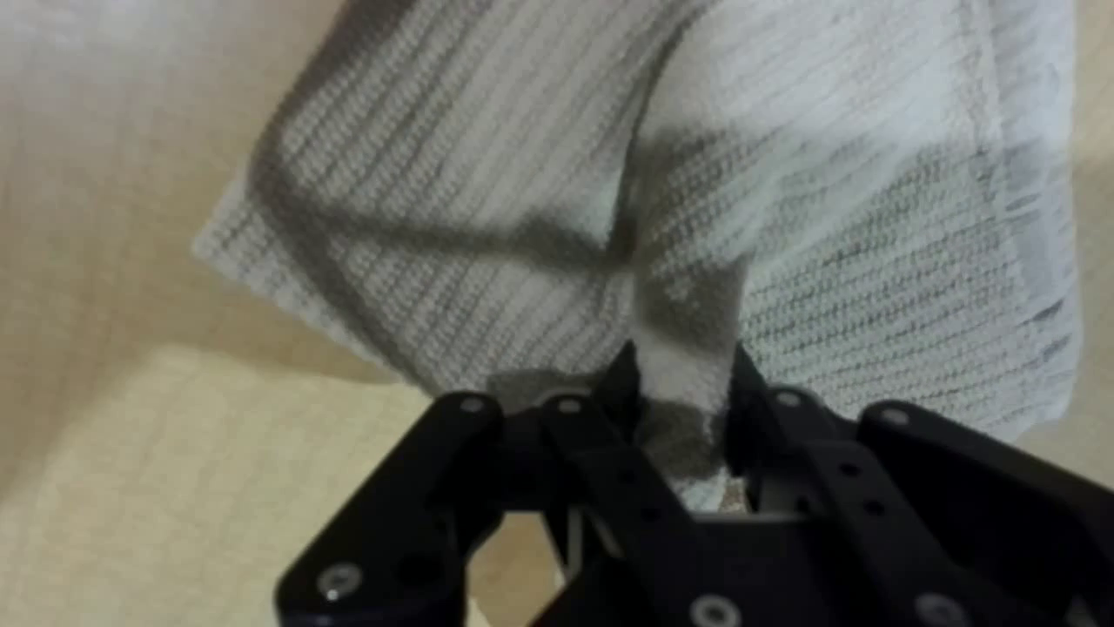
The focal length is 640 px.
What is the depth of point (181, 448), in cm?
16.3
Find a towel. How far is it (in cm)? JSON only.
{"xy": [487, 209], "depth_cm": 14.8}
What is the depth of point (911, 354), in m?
0.174
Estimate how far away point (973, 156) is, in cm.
16.3
